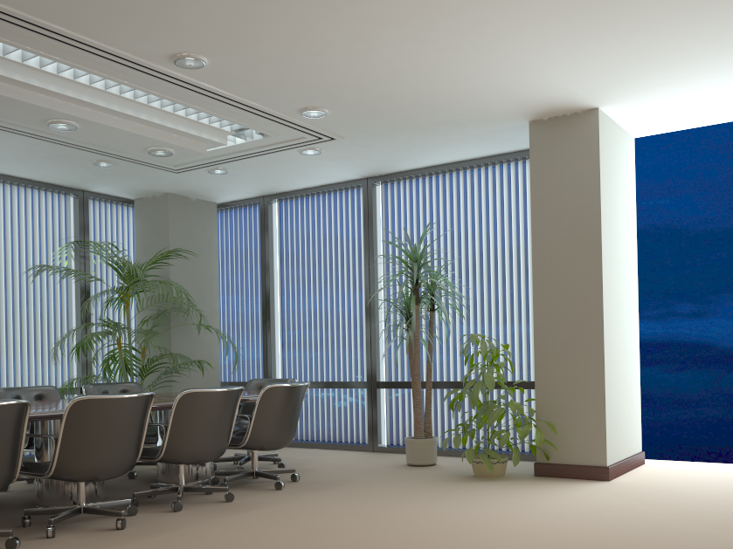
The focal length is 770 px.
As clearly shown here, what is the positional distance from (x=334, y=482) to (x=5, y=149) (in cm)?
432

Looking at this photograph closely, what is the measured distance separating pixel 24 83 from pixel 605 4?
3765 millimetres

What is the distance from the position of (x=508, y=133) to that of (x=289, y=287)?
3492mm

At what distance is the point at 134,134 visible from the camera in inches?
248

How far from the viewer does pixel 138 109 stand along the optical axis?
20.1 ft

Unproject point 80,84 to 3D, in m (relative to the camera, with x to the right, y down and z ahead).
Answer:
(-2.04, -1.35, 5.69)

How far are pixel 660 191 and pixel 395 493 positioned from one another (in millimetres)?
28751

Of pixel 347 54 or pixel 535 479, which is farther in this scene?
pixel 535 479

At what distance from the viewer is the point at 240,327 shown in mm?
9731

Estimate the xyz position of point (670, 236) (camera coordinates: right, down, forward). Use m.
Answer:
(12.28, -1.53, 31.23)

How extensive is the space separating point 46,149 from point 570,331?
16.5 ft

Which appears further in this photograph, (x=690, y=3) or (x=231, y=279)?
(x=231, y=279)

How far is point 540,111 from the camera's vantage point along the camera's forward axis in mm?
6481

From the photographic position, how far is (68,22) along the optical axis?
15.4ft

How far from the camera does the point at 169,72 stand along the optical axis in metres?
5.47

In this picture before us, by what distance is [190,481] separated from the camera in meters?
6.46

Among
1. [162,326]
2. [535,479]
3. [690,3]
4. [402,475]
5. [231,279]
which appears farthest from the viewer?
[231,279]

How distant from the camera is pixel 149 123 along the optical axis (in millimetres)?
6292

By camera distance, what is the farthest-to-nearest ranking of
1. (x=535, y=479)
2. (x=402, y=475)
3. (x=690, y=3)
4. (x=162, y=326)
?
(x=162, y=326)
(x=402, y=475)
(x=535, y=479)
(x=690, y=3)

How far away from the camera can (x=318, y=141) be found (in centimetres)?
720

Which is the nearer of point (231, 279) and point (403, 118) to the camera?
point (403, 118)

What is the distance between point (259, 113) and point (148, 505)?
3.18m

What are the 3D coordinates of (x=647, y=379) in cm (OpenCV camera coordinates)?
(1142, 424, 3084)
